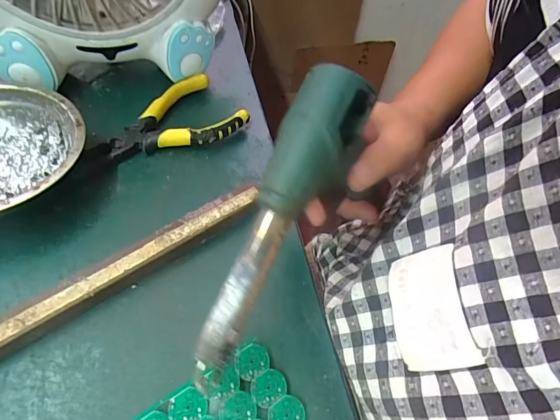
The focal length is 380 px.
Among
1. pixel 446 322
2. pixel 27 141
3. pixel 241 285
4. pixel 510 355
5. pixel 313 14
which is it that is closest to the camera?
pixel 510 355

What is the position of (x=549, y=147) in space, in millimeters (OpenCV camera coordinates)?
(120, -28, 168)

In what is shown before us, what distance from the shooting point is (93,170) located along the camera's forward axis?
0.319 m

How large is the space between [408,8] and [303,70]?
0.244 meters

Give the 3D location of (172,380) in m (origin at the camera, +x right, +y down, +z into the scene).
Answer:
(-0.066, 0.105, 0.240)

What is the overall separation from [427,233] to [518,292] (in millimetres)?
53

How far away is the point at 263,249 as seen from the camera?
8.07 inches

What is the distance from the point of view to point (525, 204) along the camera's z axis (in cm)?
17.0

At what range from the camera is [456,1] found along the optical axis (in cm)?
81.8

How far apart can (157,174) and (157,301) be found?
113 millimetres

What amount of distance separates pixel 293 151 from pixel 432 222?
84mm

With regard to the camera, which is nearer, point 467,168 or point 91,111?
point 467,168

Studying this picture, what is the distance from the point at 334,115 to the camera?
0.204 m

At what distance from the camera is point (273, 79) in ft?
2.637

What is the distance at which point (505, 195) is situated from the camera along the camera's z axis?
175mm

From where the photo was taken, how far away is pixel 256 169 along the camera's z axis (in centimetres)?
34.4

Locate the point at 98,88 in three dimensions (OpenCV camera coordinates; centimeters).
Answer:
(-17.5, -11.8, 38.0)

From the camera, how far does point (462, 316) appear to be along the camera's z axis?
0.176 meters

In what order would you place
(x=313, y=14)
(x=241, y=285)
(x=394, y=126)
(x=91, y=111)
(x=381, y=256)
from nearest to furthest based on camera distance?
(x=241, y=285)
(x=381, y=256)
(x=394, y=126)
(x=91, y=111)
(x=313, y=14)

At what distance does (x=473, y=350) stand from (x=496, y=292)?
0.092ft

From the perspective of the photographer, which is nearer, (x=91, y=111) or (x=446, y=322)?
(x=446, y=322)
